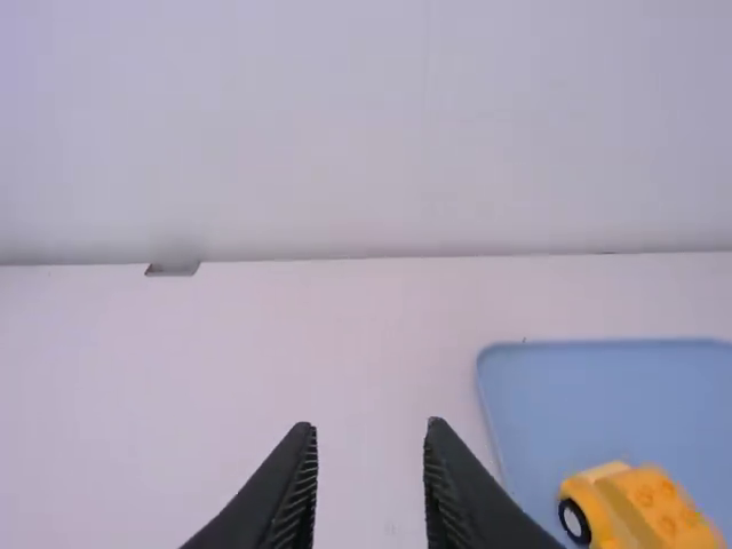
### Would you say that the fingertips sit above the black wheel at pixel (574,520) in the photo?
yes

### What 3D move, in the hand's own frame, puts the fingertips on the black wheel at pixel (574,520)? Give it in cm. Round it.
right: 13 / down: 20 / forward: 12

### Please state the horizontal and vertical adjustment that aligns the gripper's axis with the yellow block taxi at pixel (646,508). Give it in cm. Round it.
right: 16 / down: 16

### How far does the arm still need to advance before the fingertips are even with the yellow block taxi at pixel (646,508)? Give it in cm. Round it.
10

